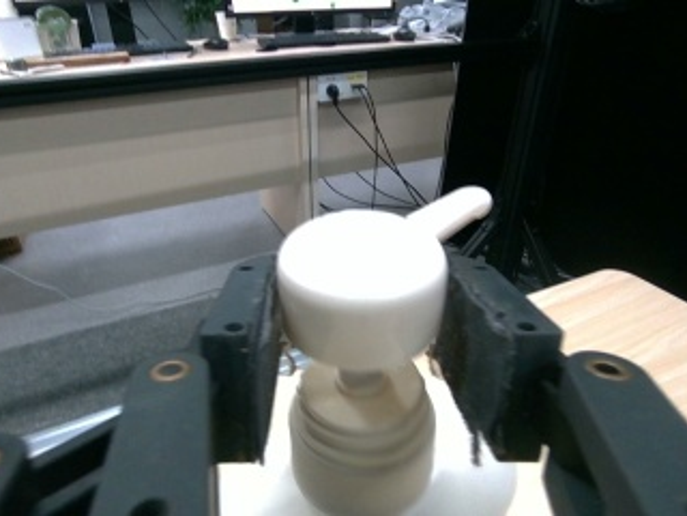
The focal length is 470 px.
Prompt: Give me the difference in range between point (106, 233) and point (232, 377), the first being farther.
Response: 190.6 centimetres

Prompt: Work out how far point (224, 323) is from the camera's viewpoint.
Response: 7.8 centimetres

Prompt: What's the depth of point (602, 330) in this frame?
Response: 45.9 centimetres

Prompt: how far is point (297, 63) from point (383, 192) in real life
Response: 93.4 centimetres

Prompt: Tell me by how much point (293, 136) is farther from the camera than point (297, 63).
Response: 59.7 centimetres

